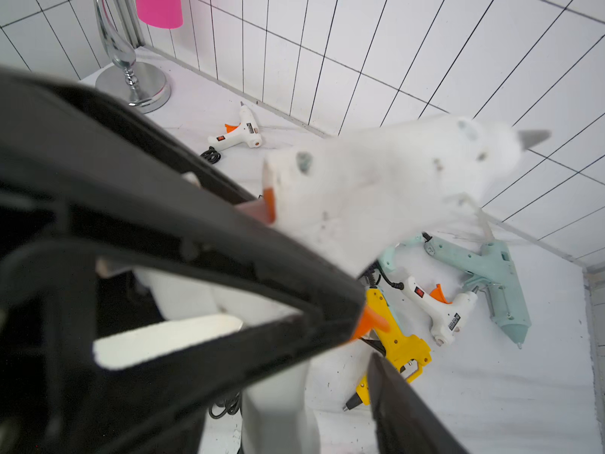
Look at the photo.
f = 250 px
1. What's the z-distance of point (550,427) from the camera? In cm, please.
38.1
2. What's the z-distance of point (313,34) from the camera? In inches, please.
18.9
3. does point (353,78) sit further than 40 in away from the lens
No.
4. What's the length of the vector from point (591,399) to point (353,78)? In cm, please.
63.1
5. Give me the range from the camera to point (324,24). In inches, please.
18.4
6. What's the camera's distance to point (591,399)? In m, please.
0.413
